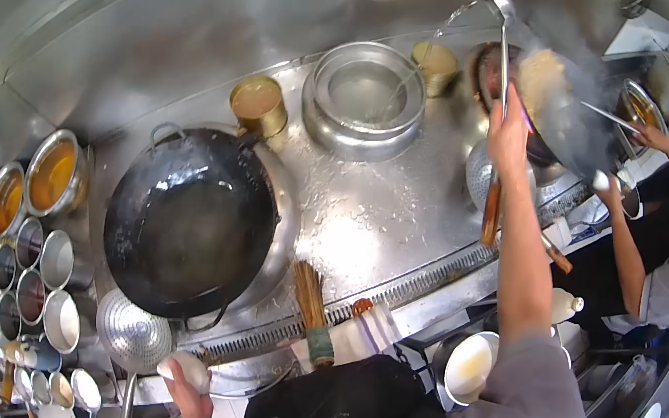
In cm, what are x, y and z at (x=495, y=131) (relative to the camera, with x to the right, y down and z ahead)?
(26.4, -12.1, 43.8)

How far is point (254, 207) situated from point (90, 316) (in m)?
0.604

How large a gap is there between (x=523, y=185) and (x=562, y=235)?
56.1 centimetres

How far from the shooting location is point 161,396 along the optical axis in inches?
23.74

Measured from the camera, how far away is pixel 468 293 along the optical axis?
2.442ft

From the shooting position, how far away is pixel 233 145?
73.1 centimetres

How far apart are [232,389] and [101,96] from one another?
3.225ft

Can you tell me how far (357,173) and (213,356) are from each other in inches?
25.62

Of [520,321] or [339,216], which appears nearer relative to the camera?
[520,321]

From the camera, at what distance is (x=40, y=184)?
67.3 centimetres

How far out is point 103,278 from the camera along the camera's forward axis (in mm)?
756

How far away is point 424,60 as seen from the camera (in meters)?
0.875

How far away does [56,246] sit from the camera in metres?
0.605

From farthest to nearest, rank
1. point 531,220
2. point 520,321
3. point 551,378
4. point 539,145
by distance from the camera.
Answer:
point 539,145
point 531,220
point 520,321
point 551,378

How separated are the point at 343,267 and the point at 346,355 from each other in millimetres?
236

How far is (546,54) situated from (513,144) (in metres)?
0.619

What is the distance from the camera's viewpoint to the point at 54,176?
28.55 inches

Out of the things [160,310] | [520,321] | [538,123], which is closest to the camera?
[520,321]

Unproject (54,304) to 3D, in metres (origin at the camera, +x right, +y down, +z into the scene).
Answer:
(-0.776, 0.288, 0.567)

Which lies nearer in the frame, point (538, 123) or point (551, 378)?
point (551, 378)

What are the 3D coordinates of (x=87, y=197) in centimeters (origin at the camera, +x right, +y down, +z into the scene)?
(-80.2, -2.7, 76.6)

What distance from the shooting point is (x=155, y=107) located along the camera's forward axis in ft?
2.804

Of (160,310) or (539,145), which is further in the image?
(539,145)
